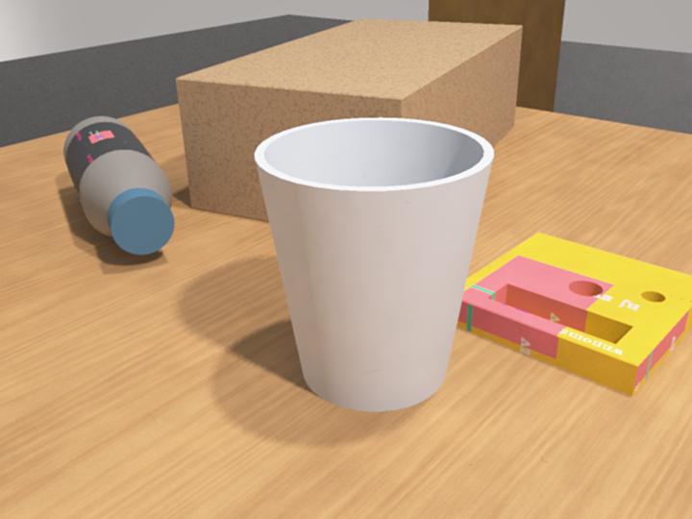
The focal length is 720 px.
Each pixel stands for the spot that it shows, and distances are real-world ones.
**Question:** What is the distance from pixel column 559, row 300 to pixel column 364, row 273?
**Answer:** 0.11 meters

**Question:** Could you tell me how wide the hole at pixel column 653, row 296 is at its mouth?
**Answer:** 0.01 meters

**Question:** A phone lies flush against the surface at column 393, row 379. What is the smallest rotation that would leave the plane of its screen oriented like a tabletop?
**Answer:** 82 degrees

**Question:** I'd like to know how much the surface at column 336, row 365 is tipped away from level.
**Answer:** 82 degrees

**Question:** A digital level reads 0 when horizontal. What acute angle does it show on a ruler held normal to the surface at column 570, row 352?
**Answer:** 0 degrees

